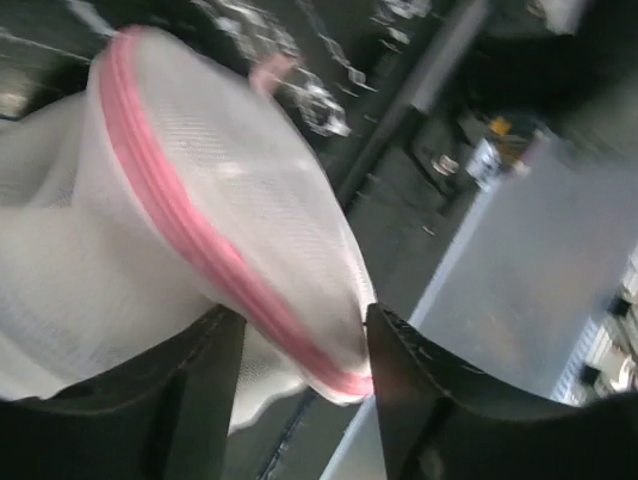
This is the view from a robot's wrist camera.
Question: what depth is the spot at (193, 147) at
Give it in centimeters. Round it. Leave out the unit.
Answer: 14

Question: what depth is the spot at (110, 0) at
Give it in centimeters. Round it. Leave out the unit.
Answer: 22

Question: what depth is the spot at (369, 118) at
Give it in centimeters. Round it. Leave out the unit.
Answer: 34

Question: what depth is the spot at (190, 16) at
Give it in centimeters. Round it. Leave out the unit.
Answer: 25

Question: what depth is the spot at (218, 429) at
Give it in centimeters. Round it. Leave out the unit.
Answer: 12

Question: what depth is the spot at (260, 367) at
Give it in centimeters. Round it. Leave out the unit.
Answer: 17

